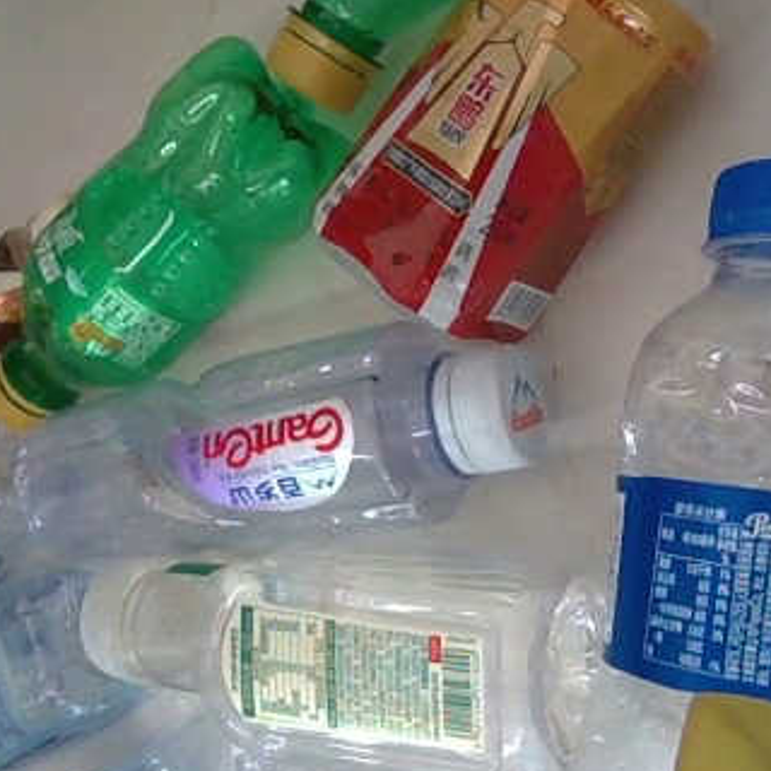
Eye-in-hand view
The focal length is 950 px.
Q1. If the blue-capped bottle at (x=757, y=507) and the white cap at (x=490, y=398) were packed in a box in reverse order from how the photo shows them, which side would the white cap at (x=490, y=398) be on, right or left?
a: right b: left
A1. a

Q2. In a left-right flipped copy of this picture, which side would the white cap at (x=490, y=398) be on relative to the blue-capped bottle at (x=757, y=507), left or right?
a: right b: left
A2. a

